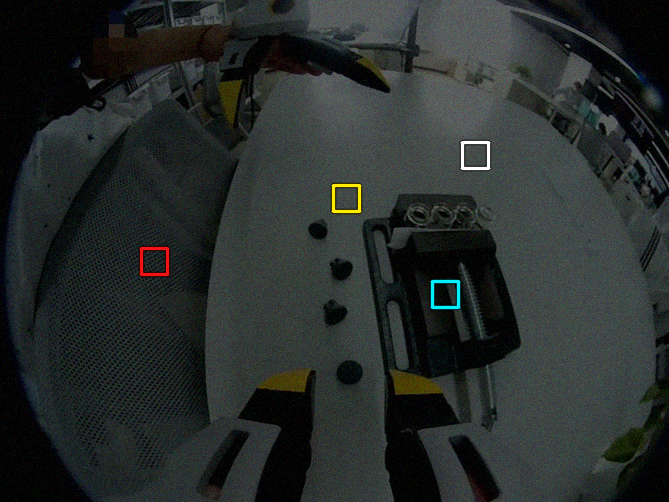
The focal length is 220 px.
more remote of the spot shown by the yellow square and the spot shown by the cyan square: the spot shown by the yellow square
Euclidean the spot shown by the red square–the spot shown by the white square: 46.2 cm
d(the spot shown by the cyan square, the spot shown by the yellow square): 14.3 cm
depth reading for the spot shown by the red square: 16.3 cm
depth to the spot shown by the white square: 28.6 cm
